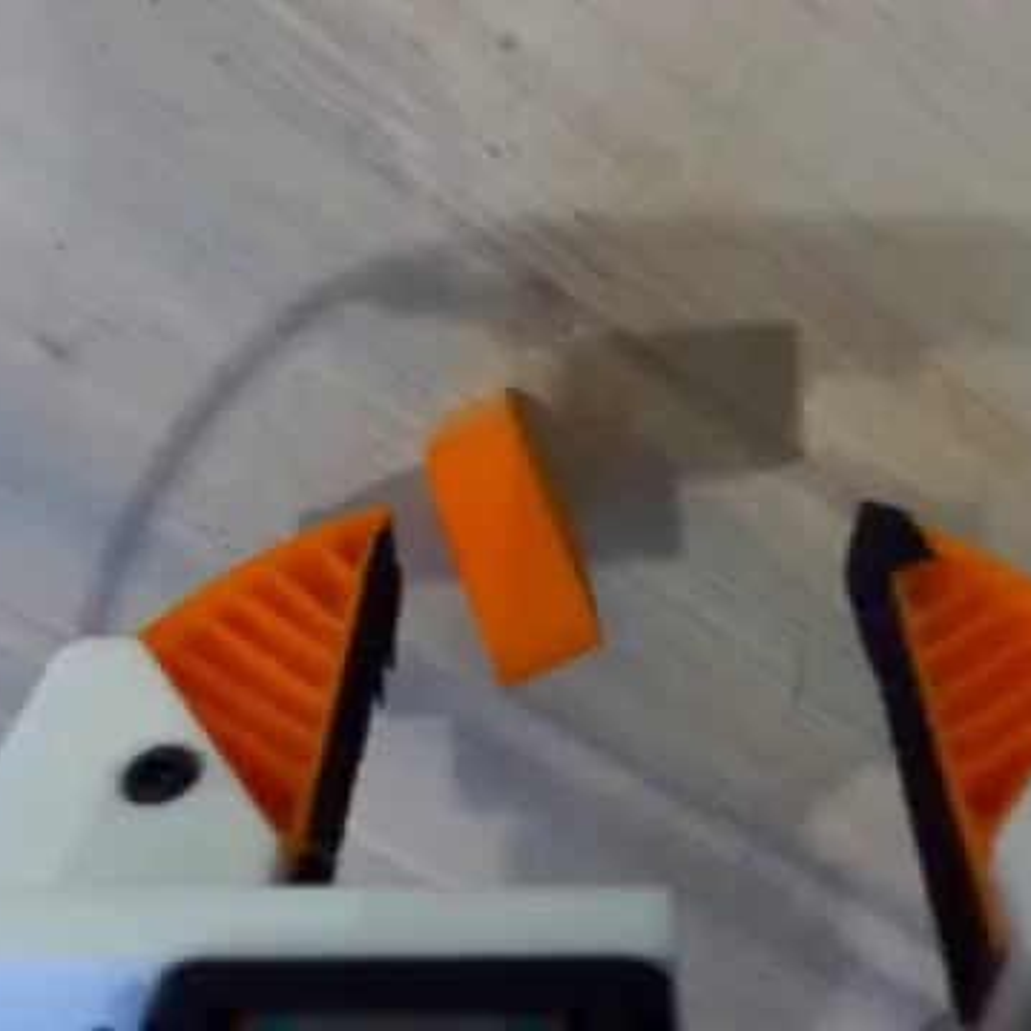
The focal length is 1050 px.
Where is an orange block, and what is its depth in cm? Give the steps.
Location: (498, 509)
Endpoints: (456, 556), (561, 518)
Size in the image = √((561 - 456)² + (556 - 518)²) = 112 px
Real size ≈ 2.0 cm
Distance from the camera = focal length × real size / size in the image = 1050 × 2.0 / 112 = 18.8 cm
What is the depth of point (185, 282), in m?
0.24
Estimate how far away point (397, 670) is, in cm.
26.9
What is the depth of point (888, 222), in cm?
25.7
